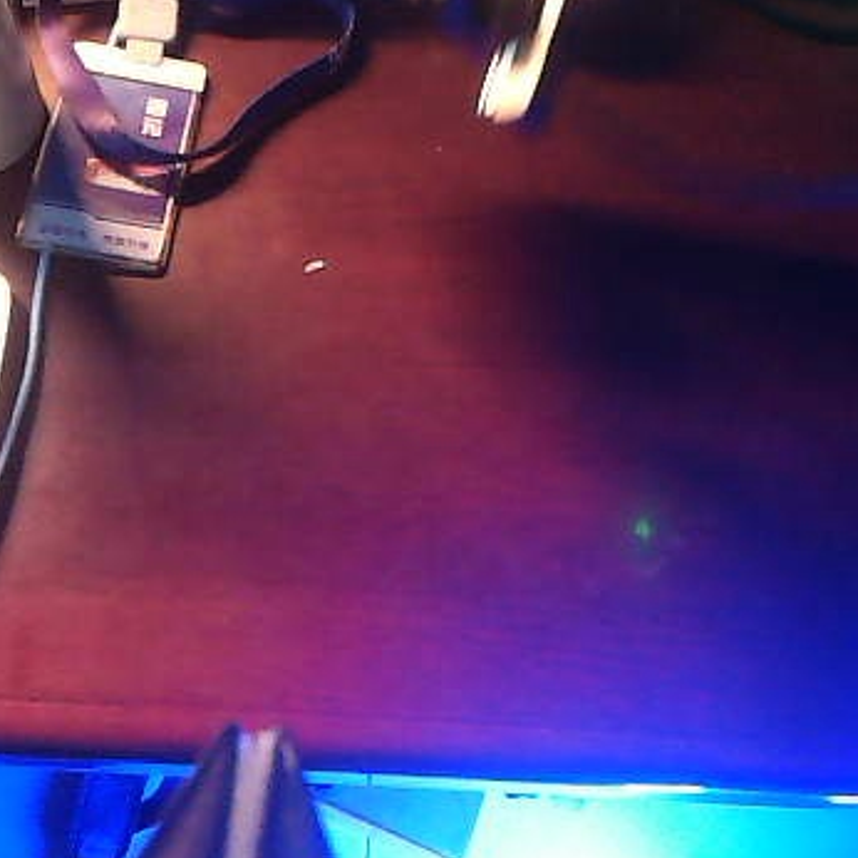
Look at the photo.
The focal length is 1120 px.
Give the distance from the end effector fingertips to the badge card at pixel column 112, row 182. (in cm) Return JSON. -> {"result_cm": 40.0}
